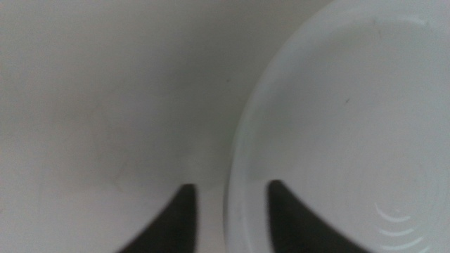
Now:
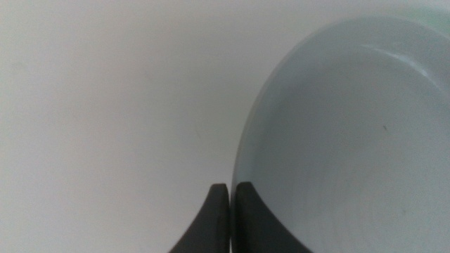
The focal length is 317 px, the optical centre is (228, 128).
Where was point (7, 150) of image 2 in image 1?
out of view
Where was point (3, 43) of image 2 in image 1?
out of view
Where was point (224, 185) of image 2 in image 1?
on the gripper
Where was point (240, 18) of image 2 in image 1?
out of view
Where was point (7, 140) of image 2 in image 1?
out of view
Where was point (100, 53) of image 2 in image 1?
out of view
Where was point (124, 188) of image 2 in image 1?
out of view
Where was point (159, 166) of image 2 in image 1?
out of view
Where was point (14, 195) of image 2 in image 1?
out of view
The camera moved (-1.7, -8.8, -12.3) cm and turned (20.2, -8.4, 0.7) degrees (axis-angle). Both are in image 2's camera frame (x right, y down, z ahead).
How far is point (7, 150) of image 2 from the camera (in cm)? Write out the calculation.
Same point in image 1: out of view, so can't triangulate
Depth by eye ≈ 25.5 cm
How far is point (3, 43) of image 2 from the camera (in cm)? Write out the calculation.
Same point in image 1: out of view, so can't triangulate
Depth by eye ≈ 28.7 cm
